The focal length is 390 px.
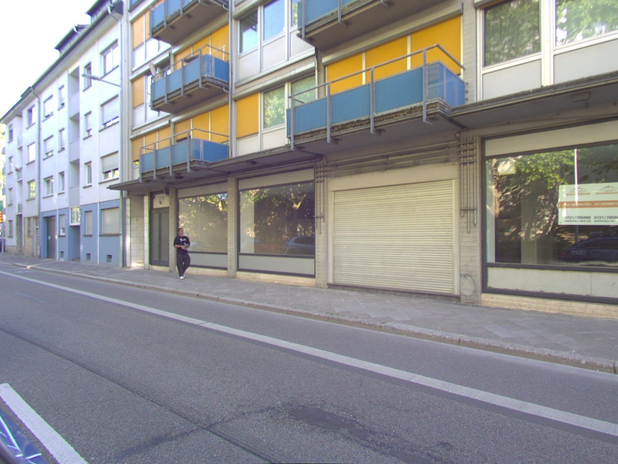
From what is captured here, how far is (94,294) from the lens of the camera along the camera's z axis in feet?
36.5

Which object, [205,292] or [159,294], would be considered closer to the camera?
[205,292]

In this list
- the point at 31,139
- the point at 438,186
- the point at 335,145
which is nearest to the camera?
the point at 438,186

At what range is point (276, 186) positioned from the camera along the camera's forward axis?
465 inches

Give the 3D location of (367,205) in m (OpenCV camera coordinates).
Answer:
(1.48, -0.65, 9.67)

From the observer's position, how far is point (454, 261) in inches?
322

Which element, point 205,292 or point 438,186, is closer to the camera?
point 438,186

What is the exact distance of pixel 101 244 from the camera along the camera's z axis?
20.8 meters

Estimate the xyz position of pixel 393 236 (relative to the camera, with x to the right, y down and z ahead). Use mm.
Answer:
(1999, 93, 9185)

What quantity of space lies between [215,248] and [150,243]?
2.93 m

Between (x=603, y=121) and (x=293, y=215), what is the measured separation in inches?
615

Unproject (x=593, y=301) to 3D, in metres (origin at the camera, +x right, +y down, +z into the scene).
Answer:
(4.88, 1.15, 6.63)

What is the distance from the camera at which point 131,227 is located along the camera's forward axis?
18.5 metres

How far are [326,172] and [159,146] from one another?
378 inches

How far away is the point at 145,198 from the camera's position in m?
17.3

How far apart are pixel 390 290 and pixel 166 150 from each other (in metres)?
9.04

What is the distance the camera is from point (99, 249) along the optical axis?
2100 cm

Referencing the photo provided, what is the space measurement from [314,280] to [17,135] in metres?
36.2

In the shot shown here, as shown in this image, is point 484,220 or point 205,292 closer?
point 484,220

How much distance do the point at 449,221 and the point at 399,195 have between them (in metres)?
1.34

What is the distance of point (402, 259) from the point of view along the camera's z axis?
9007 mm

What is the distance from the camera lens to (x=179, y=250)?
525 inches

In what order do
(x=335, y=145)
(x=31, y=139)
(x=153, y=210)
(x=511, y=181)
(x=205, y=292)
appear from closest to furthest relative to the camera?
(x=335, y=145) → (x=205, y=292) → (x=511, y=181) → (x=153, y=210) → (x=31, y=139)
